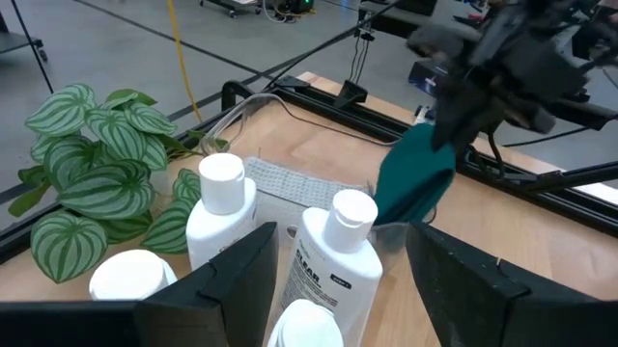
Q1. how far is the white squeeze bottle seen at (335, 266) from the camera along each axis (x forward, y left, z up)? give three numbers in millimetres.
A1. (187, -14, -53)

